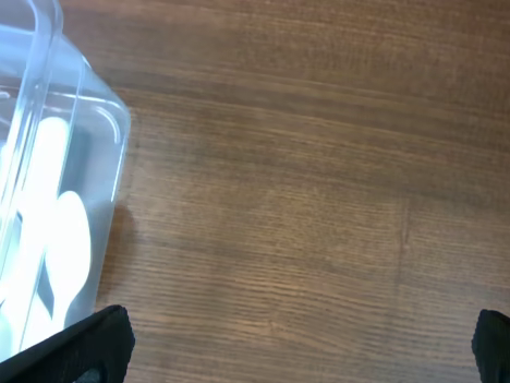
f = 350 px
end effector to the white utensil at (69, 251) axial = 0.094 metres
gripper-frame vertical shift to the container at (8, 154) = Up: 0.031 metres
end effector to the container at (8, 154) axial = 0.051 metres
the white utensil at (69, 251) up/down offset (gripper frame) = Down: 0.040 metres
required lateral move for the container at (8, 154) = Left
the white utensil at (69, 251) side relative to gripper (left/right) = Left
